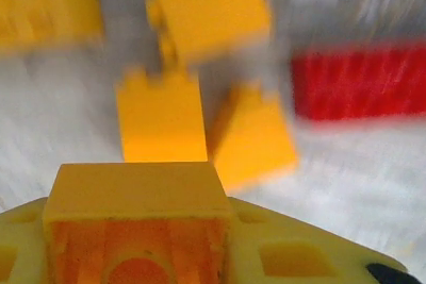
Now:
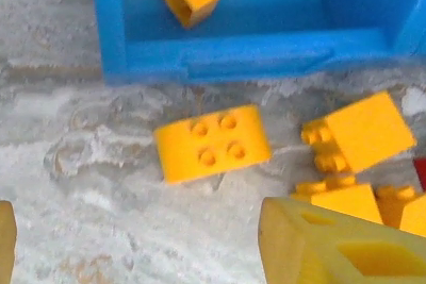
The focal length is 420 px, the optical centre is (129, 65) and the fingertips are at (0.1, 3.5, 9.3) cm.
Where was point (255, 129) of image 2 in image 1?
out of view
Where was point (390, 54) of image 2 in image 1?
out of view
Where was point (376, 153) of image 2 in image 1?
[215, 38]
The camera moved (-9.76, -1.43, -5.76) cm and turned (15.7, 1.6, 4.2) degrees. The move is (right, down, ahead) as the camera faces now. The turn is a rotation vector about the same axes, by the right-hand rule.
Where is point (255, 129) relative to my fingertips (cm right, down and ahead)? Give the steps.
In image 1: out of view, so can't triangulate
Depth ≈ 23.1 cm
Right of the camera = (x − centre x) × depth ÷ focal length = (255 − 129) × 23.1 ÷ 420 = 6.9 cm
Down from the camera = (y − centre y) × depth ÷ focal length = (129 − 65) × 23.1 ÷ 420 = 3.5 cm
Offset = (right, down, depth) − fingertips = (6.9, 3.5, 23.1) − (0.1, 3.5, 9.3) = (6.8, 0.0, 13.8) cm
Is that point where the fingertips would close? no
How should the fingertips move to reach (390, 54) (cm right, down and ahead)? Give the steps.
In image 1: out of view, so can't triangulate
Depth ≈ 20.4 cm
Right of the camera = (x − centre x) × depth ÷ focal length = (390 − 129) × 20.4 ÷ 420 = 12.7 cm
Down from the camera = (y − centre y) × depth ÷ focal length = (54 − 65) × 20.4 ÷ 420 = -0.5 cm
Offset = (right, down, depth) − fingertips = (12.7, -0.5, 20.4) − (0.1, 3.5, 9.3) = (12.6, -4.0, 11.1) cm
Is that point where the fingertips would close? no
